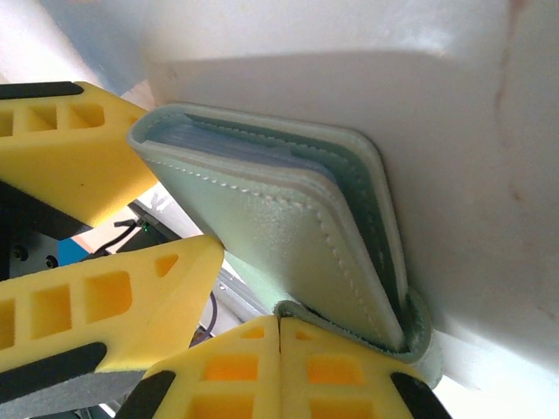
Prompt: Depth ordering question: pixel x=207, y=176 in front of pixel x=469, y=373 relative to the camera?
Response: Yes

Prompt: Depth ordering question: pixel x=193, y=80 in front of pixel x=310, y=21 relative to the camera?
Response: No

Prompt: Depth ordering question: pixel x=69, y=147 in front of pixel x=44, y=344 relative to the camera?
Response: No

Prompt: I want to know how far pixel x=406, y=216 is from the camera. Tell me briefly.
Response: Somewhere near 6.1 cm.

Prompt: Estimate how far pixel x=69, y=147 lies from pixel x=207, y=176 in the physical scene. Tell me briefly.
Response: roughly 5.7 cm

